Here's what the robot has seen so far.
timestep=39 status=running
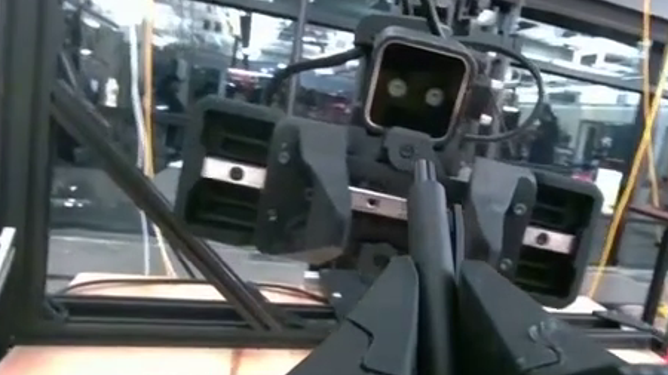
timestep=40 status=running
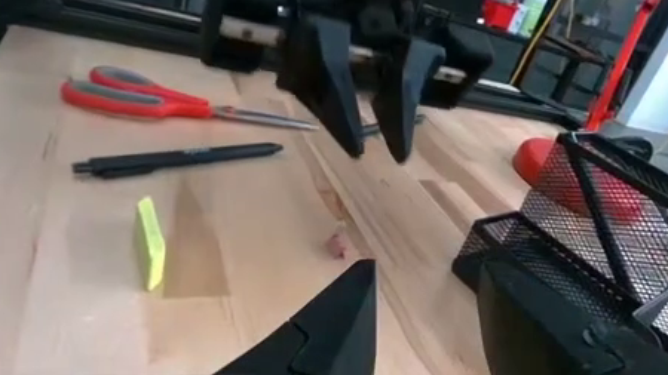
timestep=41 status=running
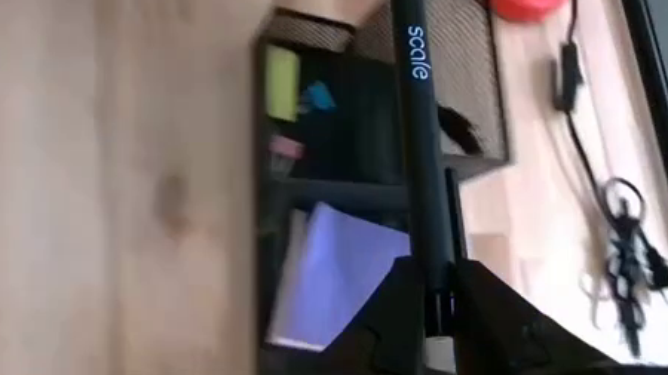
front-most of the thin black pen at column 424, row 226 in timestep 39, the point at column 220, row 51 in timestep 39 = thin black pen at column 424, row 226 in timestep 39
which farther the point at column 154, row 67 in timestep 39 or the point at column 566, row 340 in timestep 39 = point at column 154, row 67 in timestep 39
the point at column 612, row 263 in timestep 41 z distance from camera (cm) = 39
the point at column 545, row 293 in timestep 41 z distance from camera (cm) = 35
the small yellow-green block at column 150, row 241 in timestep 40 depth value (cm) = 23
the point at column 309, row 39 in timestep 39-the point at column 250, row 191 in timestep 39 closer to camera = point at column 250, row 191 in timestep 39
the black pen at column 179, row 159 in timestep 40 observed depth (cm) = 33
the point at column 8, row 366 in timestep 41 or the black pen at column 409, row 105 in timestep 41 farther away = point at column 8, row 366 in timestep 41
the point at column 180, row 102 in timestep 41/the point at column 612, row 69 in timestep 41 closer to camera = point at column 180, row 102 in timestep 41
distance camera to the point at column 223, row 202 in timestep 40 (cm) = 31
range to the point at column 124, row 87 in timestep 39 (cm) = 302
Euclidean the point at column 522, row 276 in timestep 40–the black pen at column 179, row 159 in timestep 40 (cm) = 28
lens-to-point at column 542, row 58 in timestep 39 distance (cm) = 323
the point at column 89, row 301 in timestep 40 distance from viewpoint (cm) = 22
